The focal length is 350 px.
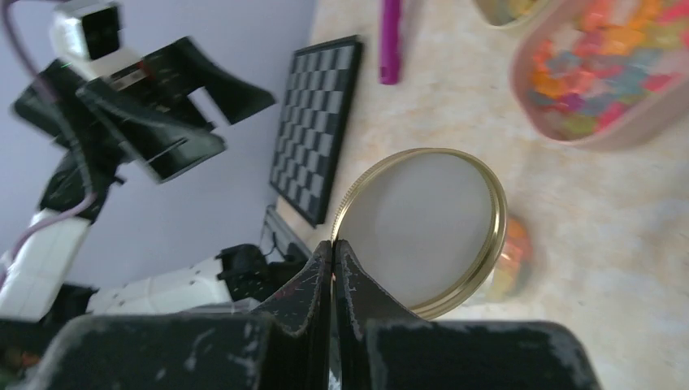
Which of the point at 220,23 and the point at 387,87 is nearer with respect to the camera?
the point at 387,87

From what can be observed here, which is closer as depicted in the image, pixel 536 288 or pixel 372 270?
pixel 372 270

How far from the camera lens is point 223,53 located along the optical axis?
0.752 meters

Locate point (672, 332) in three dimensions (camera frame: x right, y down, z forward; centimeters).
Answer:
(18.9, 7.8, 20.1)

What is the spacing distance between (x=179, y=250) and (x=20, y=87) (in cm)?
42.8

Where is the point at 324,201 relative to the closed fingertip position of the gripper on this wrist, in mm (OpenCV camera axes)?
(-30, -13, 444)

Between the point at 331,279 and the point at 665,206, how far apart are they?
222 mm

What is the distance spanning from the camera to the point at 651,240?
8.38 inches

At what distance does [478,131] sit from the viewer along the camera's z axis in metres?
0.340

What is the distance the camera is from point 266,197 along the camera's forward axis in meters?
0.892

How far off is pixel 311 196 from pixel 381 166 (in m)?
0.488

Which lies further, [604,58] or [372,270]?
[604,58]

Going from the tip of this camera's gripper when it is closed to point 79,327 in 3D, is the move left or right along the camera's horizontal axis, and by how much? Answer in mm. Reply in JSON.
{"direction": "left", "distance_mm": 22}

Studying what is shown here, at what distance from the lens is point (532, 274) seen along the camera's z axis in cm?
27.7

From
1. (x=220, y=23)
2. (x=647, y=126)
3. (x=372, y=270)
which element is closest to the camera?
(x=372, y=270)

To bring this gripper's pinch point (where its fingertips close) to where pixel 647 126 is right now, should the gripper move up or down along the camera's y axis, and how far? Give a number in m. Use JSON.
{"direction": "up", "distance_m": 0.062}

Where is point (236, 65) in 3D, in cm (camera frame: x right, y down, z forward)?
(-23.8, -29.1, 77.1)

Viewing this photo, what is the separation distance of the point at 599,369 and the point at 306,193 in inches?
19.29

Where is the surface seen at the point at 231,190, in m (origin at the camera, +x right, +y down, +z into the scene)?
(-0.274, -0.017, 0.846)

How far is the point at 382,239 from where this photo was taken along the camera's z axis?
146 millimetres

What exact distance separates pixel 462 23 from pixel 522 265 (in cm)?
25.8

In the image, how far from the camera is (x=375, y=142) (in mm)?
498

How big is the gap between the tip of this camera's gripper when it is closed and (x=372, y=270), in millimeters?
19

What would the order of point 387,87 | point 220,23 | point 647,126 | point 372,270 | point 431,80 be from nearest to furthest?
point 372,270, point 647,126, point 431,80, point 387,87, point 220,23

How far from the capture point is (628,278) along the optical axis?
221mm

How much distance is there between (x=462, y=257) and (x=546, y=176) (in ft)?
0.529

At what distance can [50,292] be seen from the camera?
446 millimetres
